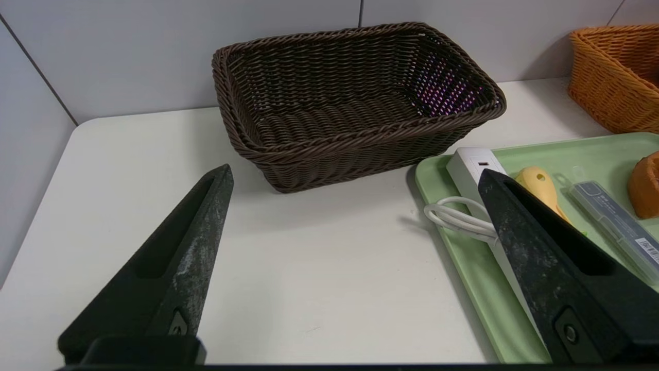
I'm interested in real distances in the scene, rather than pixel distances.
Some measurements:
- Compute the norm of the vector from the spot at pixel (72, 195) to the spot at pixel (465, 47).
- The distance is about 556mm.
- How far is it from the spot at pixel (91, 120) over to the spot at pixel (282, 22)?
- roughly 300mm
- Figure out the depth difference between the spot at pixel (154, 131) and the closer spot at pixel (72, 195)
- My estimate is 74mm.
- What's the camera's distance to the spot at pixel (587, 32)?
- I'd say 497mm.
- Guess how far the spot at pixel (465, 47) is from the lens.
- The depth is 493mm.
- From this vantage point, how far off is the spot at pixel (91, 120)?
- Roughly 459mm.
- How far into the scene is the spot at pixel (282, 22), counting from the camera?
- 412mm, roughly.
